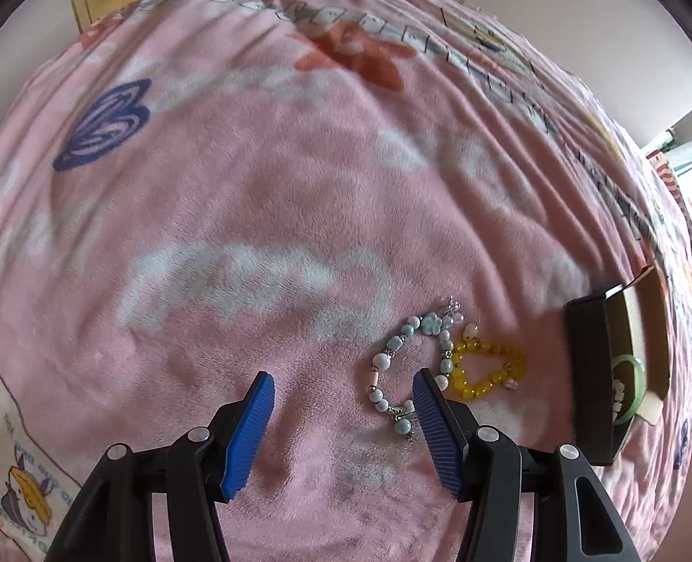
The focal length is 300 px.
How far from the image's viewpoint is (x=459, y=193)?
21.5 centimetres

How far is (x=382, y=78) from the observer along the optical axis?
23.7 cm

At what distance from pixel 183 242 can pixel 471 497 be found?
18.0cm

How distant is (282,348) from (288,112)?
17.2cm

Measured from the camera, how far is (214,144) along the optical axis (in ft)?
0.575

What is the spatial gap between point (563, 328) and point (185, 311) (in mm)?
281

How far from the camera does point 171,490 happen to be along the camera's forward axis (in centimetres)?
4.7

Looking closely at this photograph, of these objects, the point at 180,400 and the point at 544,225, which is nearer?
the point at 180,400

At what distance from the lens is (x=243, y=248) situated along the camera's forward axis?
162 mm

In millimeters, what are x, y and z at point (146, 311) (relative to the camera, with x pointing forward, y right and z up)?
(139, -113, -15)

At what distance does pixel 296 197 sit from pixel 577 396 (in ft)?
0.890

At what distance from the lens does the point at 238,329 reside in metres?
0.150

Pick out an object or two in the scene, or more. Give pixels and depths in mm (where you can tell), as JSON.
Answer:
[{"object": "open cardboard box", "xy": [592, 371]}, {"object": "green bangle", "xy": [631, 359]}, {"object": "yellow bead bracelet", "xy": [487, 368]}, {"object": "pink blanket", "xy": [258, 209], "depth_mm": 170}, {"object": "pale blue bead bracelet", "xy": [389, 352]}]

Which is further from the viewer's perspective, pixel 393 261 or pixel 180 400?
pixel 393 261

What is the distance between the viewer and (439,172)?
0.219 meters

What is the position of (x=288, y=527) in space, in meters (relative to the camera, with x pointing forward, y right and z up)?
(0.124, -0.033, -0.142)

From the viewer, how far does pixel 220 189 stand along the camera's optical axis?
6.58 inches

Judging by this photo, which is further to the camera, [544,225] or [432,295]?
[544,225]
